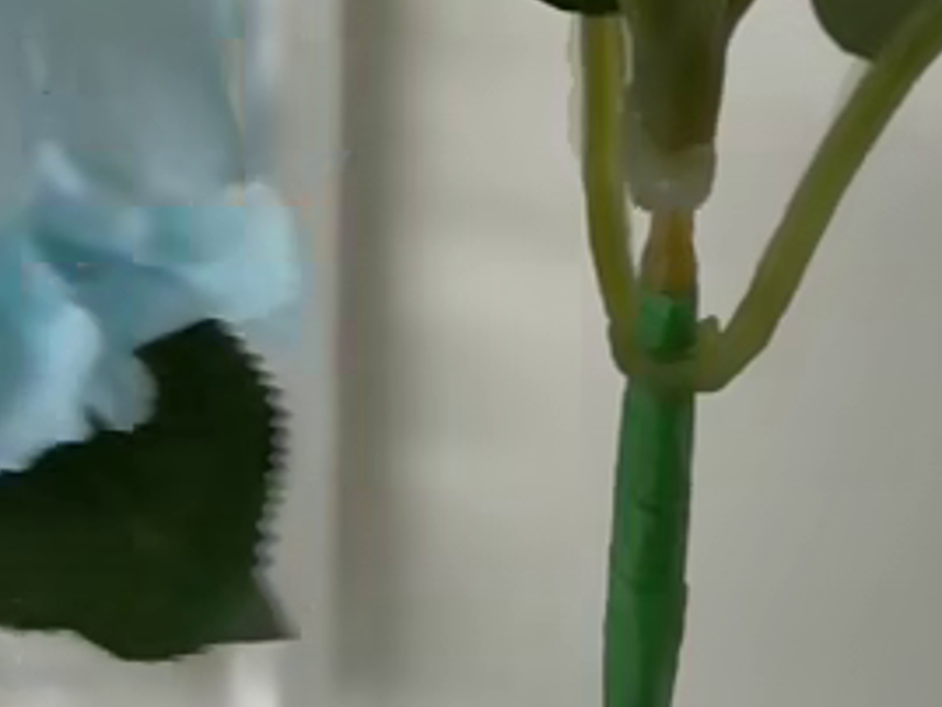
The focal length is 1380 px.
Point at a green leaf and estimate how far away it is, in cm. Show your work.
Location: (173, 530)
Opposite edges: (8, 625), (280, 438)
Span in pixels = √((280 - 8)² + (625 - 438)²) = 330 px
Physical span ≈ 5.6 cm
Depth = focal length × physical span / span in pixels = 1380 × 5.6 / 330 = 23.4 cm
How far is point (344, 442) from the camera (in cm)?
33.1
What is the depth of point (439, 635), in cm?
33.0
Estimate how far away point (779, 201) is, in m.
0.30
